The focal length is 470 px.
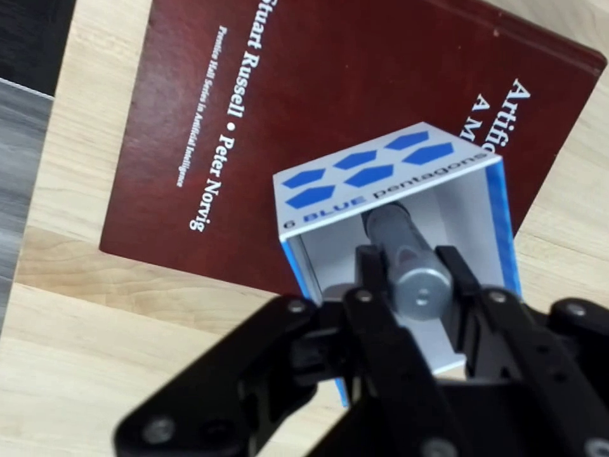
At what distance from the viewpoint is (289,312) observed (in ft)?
0.381

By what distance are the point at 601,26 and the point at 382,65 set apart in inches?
6.17

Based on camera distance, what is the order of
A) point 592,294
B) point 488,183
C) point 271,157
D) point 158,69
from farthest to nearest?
point 592,294
point 271,157
point 158,69
point 488,183

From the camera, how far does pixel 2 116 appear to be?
3.555ft

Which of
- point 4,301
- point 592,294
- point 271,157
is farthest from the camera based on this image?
point 4,301

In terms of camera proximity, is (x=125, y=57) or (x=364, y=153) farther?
(x=125, y=57)

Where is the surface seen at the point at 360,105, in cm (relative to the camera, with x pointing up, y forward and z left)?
(6.7, 25.3, -3.0)

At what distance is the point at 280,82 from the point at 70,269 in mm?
184

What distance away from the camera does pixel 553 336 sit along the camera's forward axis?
0.099 metres

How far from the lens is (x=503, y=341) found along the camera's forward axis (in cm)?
10.0

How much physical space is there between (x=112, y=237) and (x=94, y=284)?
0.216 ft

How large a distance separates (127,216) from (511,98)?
22.5cm

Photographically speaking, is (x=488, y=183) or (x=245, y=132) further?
(x=245, y=132)

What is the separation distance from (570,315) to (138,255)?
0.226m

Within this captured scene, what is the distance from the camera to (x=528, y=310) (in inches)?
4.91

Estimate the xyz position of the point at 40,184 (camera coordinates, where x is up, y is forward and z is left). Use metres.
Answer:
(0.027, 0.289, 0.160)

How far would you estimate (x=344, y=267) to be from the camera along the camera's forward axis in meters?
0.257

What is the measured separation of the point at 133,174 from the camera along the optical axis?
25.6 cm

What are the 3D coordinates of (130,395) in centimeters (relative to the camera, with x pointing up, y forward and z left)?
(-12.2, 34.7, 12.7)

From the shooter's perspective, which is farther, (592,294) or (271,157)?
(592,294)

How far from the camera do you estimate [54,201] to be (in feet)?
0.960

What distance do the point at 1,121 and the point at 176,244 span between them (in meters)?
1.049

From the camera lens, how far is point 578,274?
0.351 meters
